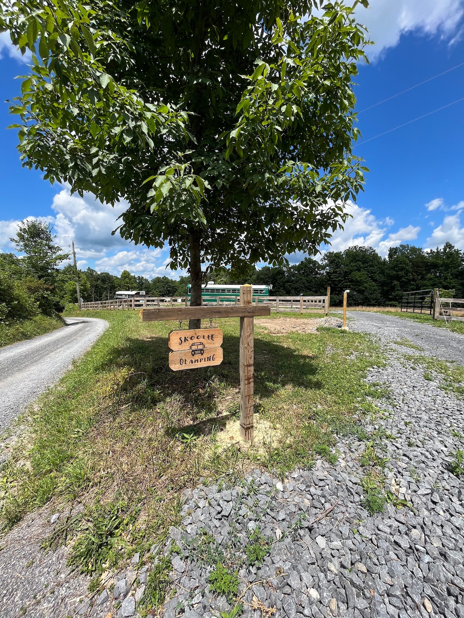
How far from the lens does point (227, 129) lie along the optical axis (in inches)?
151

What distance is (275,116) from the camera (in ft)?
9.25

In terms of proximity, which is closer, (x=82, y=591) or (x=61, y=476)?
(x=82, y=591)

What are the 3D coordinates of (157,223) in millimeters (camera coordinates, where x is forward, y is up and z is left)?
(3348, 1155, 1005)

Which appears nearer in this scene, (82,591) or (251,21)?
(82,591)

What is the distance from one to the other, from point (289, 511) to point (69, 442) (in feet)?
8.85

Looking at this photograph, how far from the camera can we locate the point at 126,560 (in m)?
2.00

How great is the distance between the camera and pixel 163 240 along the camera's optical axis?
484 cm

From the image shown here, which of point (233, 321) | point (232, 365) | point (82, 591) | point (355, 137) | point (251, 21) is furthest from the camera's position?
point (233, 321)

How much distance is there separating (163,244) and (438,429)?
5.33 meters

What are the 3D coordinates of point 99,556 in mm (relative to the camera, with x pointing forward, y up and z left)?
(2012, -1998, 1069)

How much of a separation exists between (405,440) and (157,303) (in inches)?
928

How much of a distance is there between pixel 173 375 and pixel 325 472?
283cm

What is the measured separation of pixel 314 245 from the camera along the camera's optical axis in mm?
4609

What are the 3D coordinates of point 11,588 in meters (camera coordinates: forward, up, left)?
(1.85, -2.08, 1.64)

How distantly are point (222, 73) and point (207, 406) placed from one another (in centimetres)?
488

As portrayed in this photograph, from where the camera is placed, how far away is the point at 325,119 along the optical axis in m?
3.53

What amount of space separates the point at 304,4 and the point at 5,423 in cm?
774

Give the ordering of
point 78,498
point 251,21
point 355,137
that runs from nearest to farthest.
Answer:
point 78,498, point 251,21, point 355,137

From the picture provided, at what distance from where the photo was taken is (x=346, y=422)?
3.61m

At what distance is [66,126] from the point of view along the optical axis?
9.78 ft

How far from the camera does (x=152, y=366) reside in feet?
15.3
